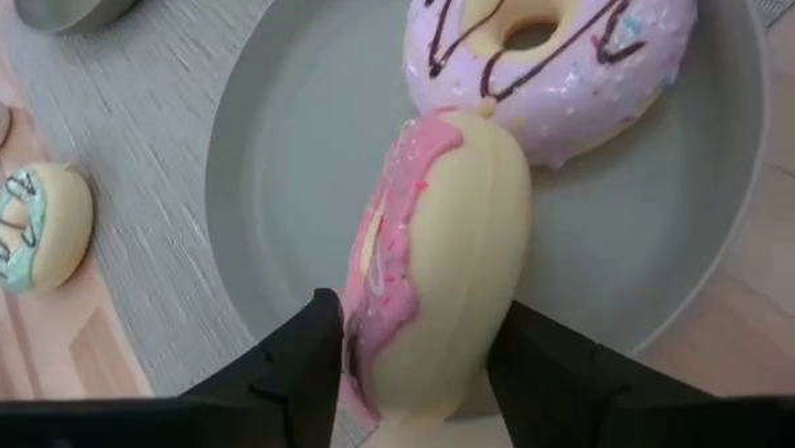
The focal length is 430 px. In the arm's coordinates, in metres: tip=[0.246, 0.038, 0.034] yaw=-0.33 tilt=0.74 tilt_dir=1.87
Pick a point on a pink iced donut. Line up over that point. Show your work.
Pink iced donut: pixel (442, 278)
Going straight down, the gripper lands at: (412, 305)
Error right in the picture ≈ 0.017 m
Error up in the picture ≈ 0.003 m
Picture right, in the arm's axes = (cos(yaw), sin(yaw)) = (cos(-0.33), sin(-0.33)) = (0.946, -0.324)
Picture up, in the arm's axes = (-sin(yaw), cos(yaw)) = (0.324, 0.946)
Move = error right × picture right + error up × picture up = 0.017 × (0.946, -0.324) + 0.003 × (0.324, 0.946) = (0.017, -0.003) m
Goal = tip + move = (0.246, 0.038) + (0.017, -0.003) = (0.263, 0.035) m
Distance to move = √(0.017² + (-0.003)²) = 0.017 m
Lined up before moving (within 0.02 m)? 0.017 < 0.02, so yes
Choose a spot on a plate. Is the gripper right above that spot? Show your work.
Plate: pixel (276, 163)
Going straight down, the gripper lands at: (412, 305)
Error right in the picture ≈ -0.085 m
Error up in the picture ≈ 0.068 m
Picture right, in the arm's axes = (cos(yaw), sin(yaw)) = (cos(-0.33), sin(-0.33)) = (0.946, -0.324)
Picture up, in the arm's axes = (-sin(yaw), cos(yaw)) = (0.324, 0.946)
Move = error right × picture right + error up × picture up = -0.085 × (0.946, -0.324) + 0.068 × (0.324, 0.946) = (-0.058, 0.092) m
Goal = tip + move = (0.246, 0.038) + (-0.058, 0.092) = (0.188, 0.130) m
Distance to move = √((-0.058)² + 0.092²) = 0.109 m
Lined up (within 0.02 m)? 0.109 ≥ 0.02, so no
